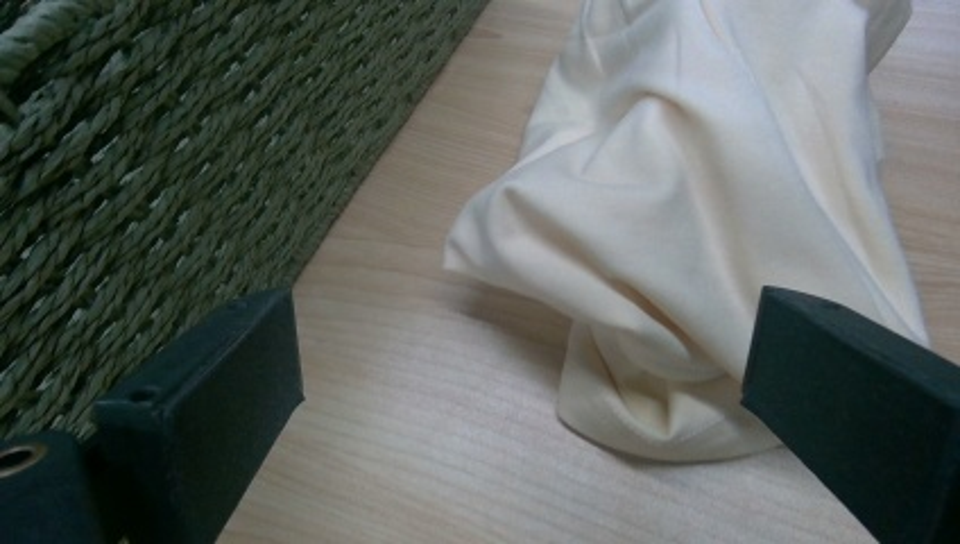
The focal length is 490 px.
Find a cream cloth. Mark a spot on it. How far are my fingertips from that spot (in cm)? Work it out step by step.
Where the fingertips would meet: pixel (518, 300), depth ≈ 11.2 cm
Cream cloth: pixel (689, 193), depth ≈ 13.5 cm
Forward = object depth - fingertip depth = 13.5 - 11.2 = 2.3 cm
Right of the fingertips ≈ 4.9 cm
Down from the fingertips ≈ -2.8 cm
Straight-line distance = √(forward² + right² + down²) = √(2.3² + 4.9² + (-2.8)²) = 6.1 cm
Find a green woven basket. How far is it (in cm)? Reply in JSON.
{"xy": [202, 116], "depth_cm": 14.0}
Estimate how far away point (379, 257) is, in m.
0.208
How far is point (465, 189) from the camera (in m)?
0.222
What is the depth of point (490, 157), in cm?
23.1
